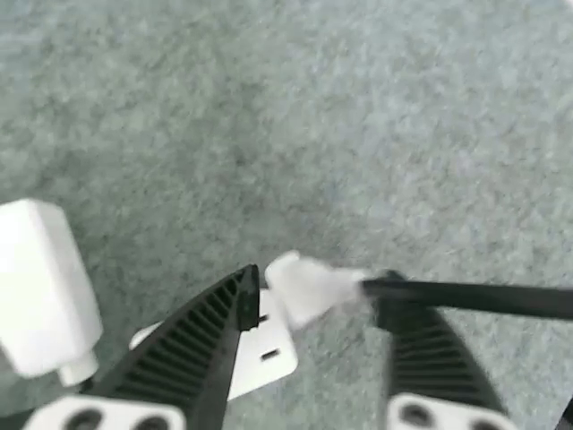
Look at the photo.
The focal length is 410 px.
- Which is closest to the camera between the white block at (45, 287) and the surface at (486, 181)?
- The white block at (45, 287)
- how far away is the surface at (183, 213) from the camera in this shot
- Around 15.8 centimetres
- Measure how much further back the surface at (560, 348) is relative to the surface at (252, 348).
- Around 4.7 centimetres
